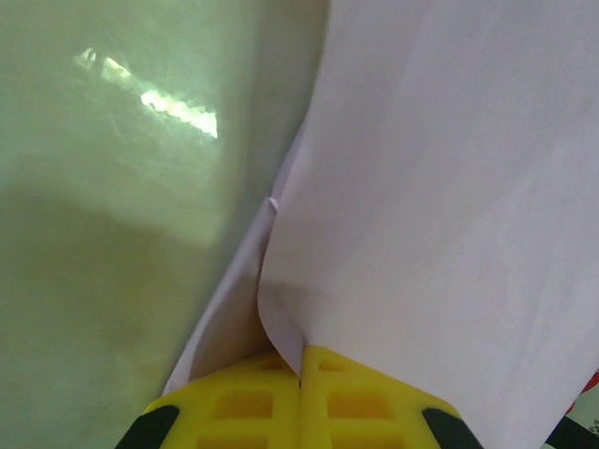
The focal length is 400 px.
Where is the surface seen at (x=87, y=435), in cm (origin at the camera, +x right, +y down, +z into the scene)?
(-3.6, 3.6, 6.6)

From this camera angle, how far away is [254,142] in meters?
0.059

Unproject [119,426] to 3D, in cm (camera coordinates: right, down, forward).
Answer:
(-3.2, 3.6, 7.0)

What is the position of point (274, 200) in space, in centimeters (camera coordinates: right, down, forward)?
(-0.4, -0.4, 6.8)

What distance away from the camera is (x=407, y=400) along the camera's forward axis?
6.7 cm

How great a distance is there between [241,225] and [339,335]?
0.049 metres

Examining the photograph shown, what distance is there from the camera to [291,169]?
0.224ft

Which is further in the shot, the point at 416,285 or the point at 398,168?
the point at 416,285

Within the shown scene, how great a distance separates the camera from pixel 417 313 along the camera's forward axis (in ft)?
0.385

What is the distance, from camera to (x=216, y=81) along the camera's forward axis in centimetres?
5.2

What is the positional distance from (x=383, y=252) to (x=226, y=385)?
1.93 inches

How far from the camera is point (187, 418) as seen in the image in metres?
0.061

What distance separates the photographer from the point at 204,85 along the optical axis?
0.167 feet

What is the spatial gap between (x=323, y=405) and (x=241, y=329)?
0.85 inches

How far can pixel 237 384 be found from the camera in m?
0.072

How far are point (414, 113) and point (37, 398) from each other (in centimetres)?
8.5

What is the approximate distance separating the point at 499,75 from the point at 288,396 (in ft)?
0.286

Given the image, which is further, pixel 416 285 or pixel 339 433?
pixel 416 285

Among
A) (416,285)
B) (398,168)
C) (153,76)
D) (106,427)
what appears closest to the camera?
(153,76)

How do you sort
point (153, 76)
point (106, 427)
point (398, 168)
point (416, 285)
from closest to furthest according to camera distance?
point (153, 76), point (106, 427), point (398, 168), point (416, 285)

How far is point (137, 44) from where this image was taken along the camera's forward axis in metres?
0.046

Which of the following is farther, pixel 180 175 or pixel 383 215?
pixel 383 215

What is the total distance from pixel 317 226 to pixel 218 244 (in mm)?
23
